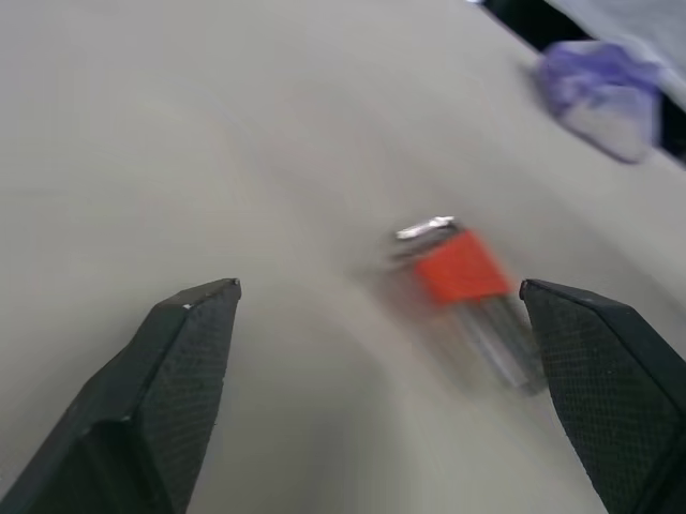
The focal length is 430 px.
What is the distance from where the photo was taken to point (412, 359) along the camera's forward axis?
12.7 centimetres

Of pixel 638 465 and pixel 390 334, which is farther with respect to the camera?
pixel 390 334

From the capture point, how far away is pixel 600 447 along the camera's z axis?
0.07m

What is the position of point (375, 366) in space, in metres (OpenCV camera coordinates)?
(0.009, 0.030, 0.119)

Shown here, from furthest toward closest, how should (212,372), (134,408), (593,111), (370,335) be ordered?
1. (593,111)
2. (370,335)
3. (212,372)
4. (134,408)

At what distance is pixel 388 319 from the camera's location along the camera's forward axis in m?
0.13

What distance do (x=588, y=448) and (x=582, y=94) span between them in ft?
1.23

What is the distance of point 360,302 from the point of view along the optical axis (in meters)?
0.13

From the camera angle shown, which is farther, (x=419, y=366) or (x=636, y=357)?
(x=419, y=366)

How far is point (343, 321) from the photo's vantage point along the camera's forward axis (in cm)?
12.2

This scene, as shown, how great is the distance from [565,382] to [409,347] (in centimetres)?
5.2

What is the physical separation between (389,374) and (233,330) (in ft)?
0.16

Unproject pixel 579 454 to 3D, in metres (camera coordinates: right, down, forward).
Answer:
(0.044, 0.037, 0.078)

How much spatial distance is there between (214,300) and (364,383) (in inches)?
1.98

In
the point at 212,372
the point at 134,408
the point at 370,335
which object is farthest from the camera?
the point at 370,335

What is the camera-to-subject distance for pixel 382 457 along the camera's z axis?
10.1cm

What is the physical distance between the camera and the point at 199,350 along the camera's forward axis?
2.98 inches

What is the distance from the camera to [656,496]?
0.199 feet

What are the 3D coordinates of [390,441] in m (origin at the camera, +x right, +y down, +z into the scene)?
(0.012, 0.046, 0.106)

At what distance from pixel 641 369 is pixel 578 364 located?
0.02m

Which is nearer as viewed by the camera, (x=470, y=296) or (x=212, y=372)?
(x=212, y=372)

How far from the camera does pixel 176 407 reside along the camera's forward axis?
0.07m

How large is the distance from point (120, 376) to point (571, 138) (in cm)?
38.6
